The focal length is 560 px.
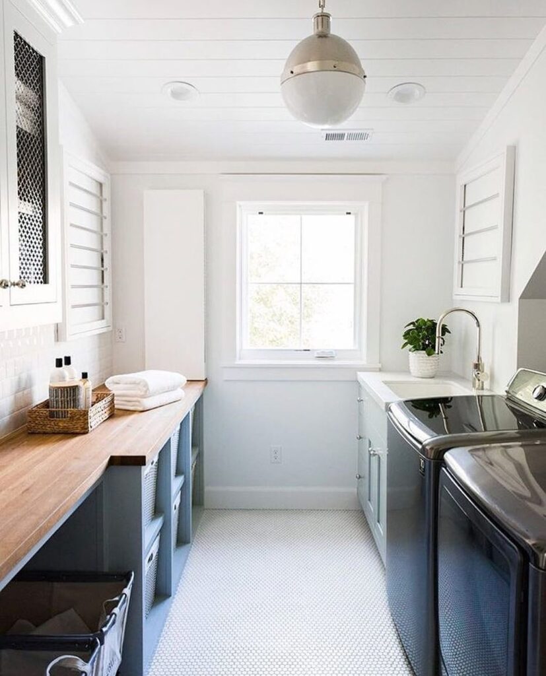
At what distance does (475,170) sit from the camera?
9.51 feet

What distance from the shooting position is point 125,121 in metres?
2.86

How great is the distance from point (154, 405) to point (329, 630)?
1199 millimetres

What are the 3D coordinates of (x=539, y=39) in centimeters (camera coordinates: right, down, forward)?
(102, -115, 217)

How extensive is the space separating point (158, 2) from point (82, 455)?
1.61 metres

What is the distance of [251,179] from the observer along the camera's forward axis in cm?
328

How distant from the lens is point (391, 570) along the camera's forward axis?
2.26 meters

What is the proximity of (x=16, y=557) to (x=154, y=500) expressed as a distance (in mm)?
1150

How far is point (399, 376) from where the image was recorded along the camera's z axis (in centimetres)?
318

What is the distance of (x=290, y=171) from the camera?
3.28 m

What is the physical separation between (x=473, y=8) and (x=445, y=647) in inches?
84.2

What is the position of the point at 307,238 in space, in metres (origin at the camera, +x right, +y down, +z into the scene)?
(0.21, -0.60, 3.43)

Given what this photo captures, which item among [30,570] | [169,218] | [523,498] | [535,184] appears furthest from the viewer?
[169,218]

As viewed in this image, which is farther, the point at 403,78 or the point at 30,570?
the point at 403,78

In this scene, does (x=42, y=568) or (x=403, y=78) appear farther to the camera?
(x=403, y=78)

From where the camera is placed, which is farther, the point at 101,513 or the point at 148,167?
the point at 148,167

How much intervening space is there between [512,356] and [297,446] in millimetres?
1421

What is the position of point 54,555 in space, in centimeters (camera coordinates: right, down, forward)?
(-71, 71, 184)

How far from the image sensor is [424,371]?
3.12 metres

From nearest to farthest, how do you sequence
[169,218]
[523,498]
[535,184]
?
[523,498], [535,184], [169,218]

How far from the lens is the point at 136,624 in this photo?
1838 mm

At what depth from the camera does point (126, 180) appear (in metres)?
3.26

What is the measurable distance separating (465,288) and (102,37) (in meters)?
2.11
